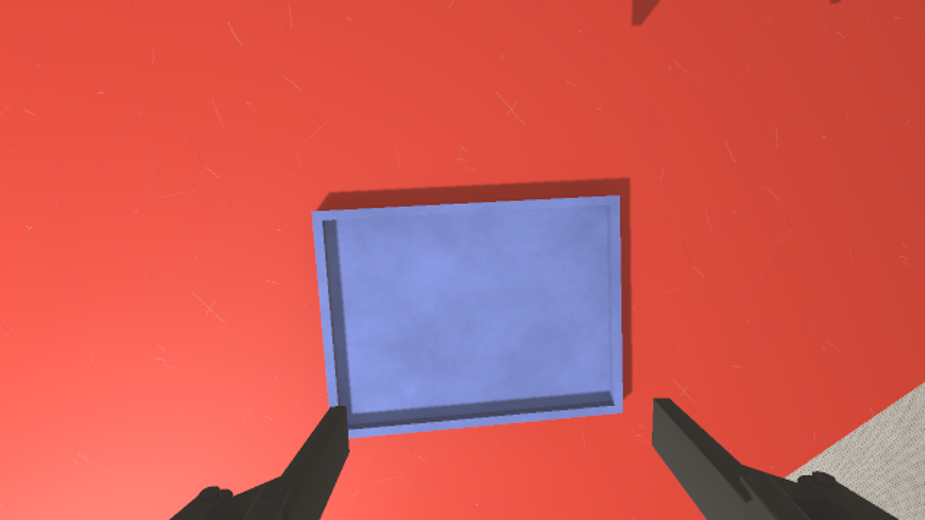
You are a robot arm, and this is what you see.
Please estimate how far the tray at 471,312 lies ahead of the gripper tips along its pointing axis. The tray at 471,312 is 17.4 cm ahead.
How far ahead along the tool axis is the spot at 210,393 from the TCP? 15.7 cm in the pointing direction.
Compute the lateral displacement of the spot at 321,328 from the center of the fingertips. It comes to 11.5 cm left.
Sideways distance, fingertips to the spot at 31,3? 28.8 cm left to line up with the spot at 31,3.
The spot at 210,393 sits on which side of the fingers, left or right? Looks like left.
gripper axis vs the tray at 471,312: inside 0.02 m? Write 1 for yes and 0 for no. 1
